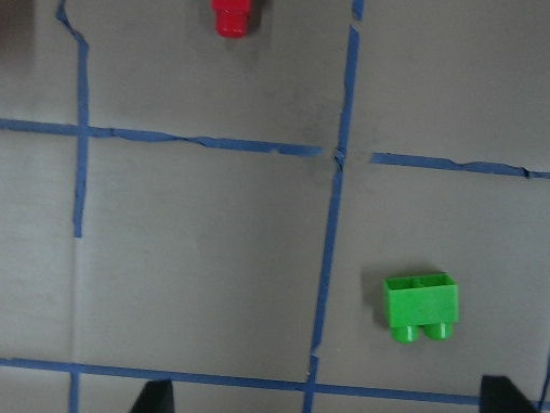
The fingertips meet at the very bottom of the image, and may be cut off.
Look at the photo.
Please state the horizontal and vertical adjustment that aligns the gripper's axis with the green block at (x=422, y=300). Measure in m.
right 0.111 metres, then down 0.054 metres
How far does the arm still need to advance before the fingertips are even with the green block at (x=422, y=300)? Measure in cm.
29.6 centimetres
